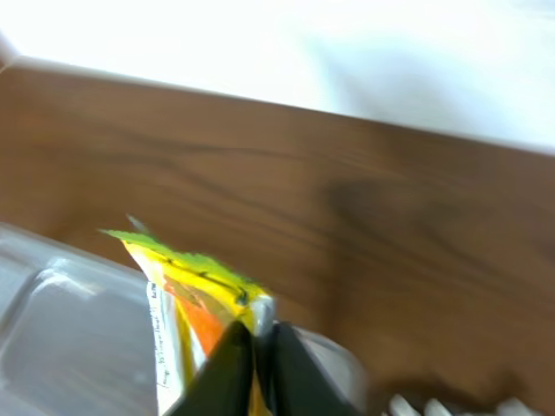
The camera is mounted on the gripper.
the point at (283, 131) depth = 16.6 inches
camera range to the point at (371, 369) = 11.7 inches
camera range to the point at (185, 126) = 17.5 inches
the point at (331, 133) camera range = 16.3 inches
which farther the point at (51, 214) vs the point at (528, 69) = the point at (51, 214)
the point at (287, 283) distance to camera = 13.4 inches
